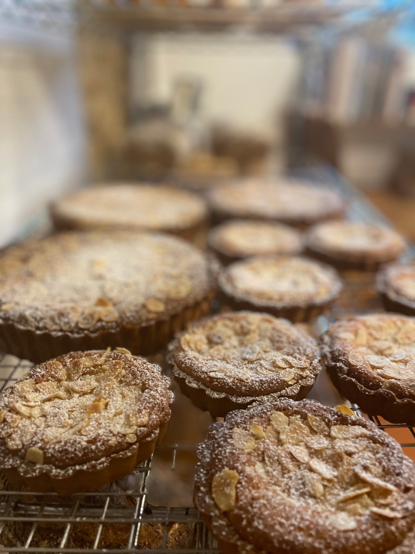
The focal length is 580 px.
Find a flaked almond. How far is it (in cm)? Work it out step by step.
Location: (373, 479)
Endpoints: (354, 470), (395, 490)
Apparent size = √((395 - 354)² + (490 - 470)²) = 46 px
True size ≈ 2.1 cm
Distance = focal length · true size / apparent size = 580 · 2.1 / 46 = 26.5 cm
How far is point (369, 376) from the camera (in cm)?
31.3
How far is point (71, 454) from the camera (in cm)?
27.6
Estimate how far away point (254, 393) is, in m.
0.306
